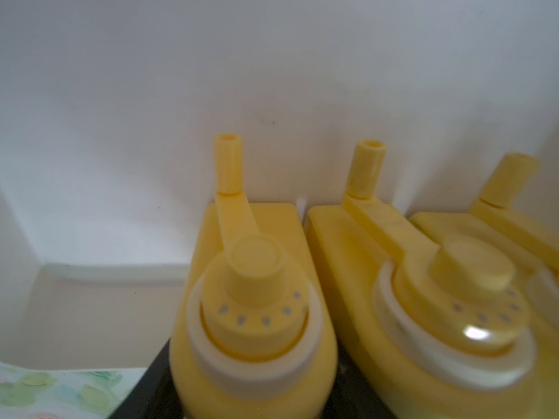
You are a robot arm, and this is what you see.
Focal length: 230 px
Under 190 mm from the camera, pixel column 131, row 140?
Yes.
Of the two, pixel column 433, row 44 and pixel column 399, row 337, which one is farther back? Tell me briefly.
Pixel column 433, row 44, I'd say.
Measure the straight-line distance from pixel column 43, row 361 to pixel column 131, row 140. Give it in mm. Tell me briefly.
Around 117 mm, point to point.
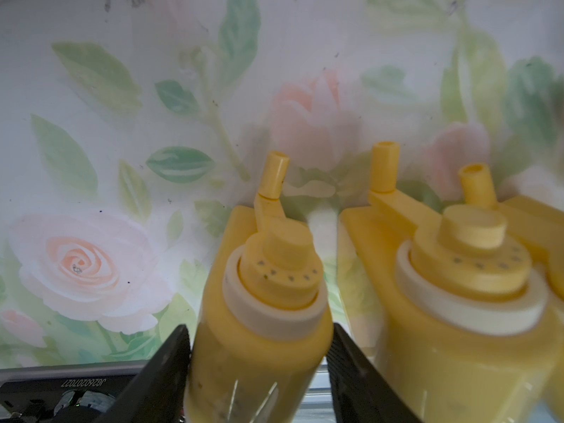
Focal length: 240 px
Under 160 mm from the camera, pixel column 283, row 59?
Yes.
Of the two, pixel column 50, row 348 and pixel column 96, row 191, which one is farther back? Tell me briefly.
Pixel column 50, row 348, I'd say.
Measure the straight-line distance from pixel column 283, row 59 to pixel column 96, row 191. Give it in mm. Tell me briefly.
Around 129 mm, point to point.
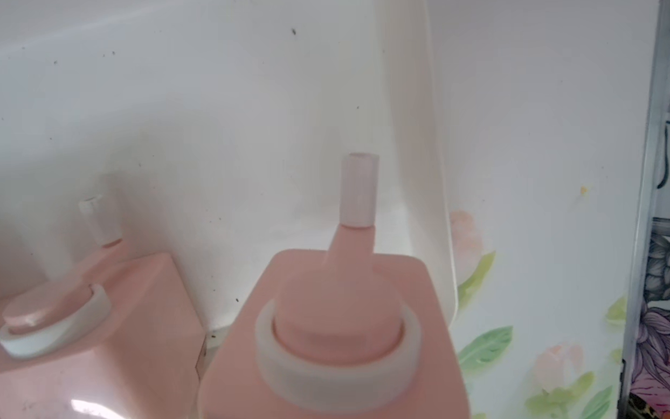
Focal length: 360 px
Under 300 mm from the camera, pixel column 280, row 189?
Yes.
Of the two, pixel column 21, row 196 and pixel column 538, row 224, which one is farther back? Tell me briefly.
Pixel column 538, row 224, I'd say.
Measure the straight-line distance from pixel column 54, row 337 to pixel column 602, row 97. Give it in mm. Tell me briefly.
Around 286 mm, point to point.
